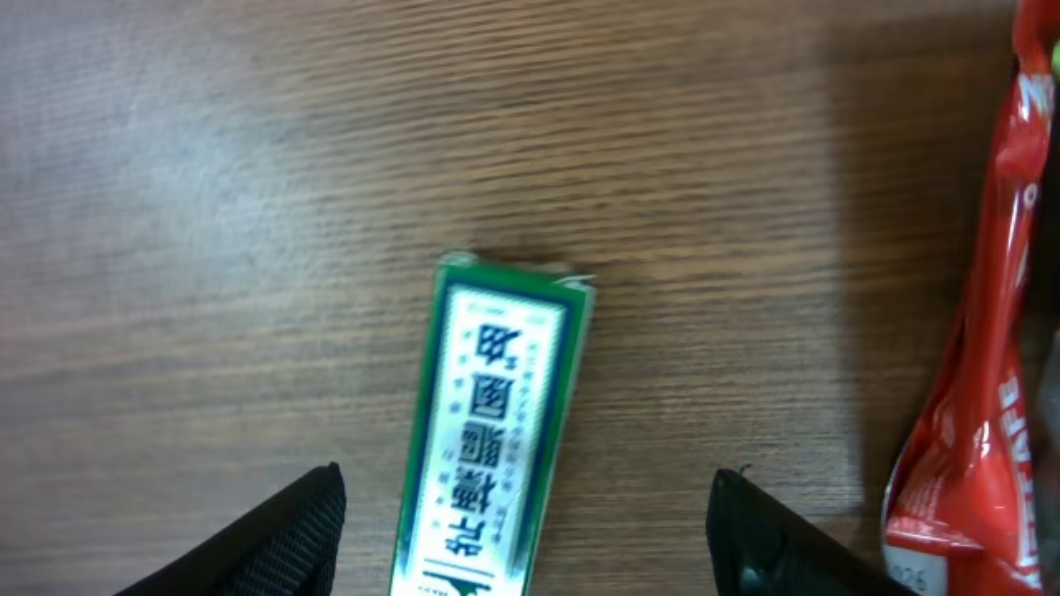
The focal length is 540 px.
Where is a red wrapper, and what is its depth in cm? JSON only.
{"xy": [958, 502], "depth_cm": 11.6}
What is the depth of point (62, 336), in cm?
15.1
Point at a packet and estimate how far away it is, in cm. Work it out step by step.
Position in the image: (509, 322)
Edges: (414, 422), (556, 445)
Size in the image = √((556 − 414)² + (445 − 422)²) = 144 px
Real size ≈ 3.0 cm
Depth = focal length × real size ÷ size in the image = 540 × 3.0 ÷ 144 = 11.2 cm
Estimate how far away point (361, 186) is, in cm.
13.7
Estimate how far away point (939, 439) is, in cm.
11.9
